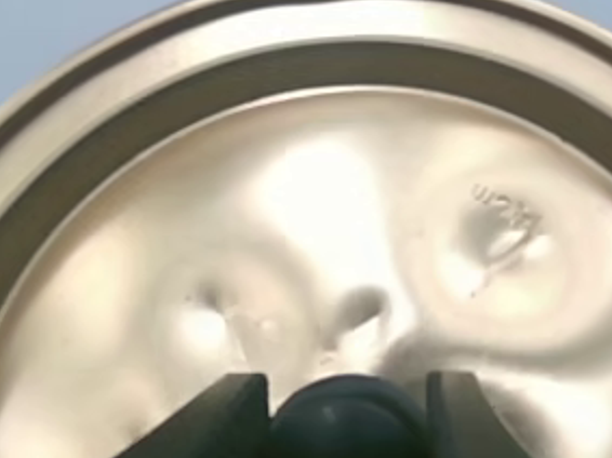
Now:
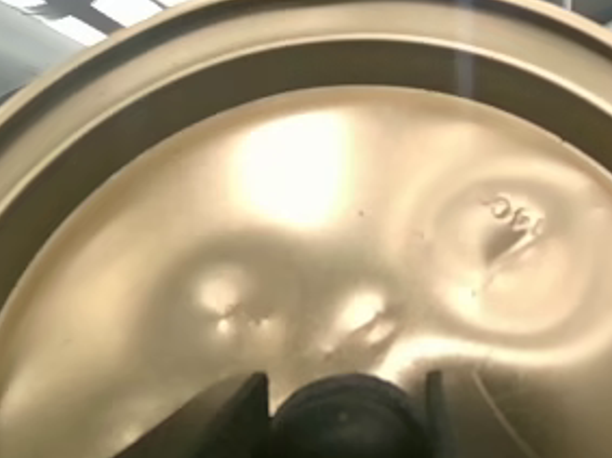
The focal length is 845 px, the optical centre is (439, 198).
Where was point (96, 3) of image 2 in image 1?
out of view
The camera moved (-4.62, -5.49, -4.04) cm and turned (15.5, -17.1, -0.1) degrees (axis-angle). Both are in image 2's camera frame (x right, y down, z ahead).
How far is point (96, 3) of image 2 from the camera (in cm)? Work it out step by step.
Match in image 1: out of view, so can't triangulate
Depth ≈ 125.8 cm
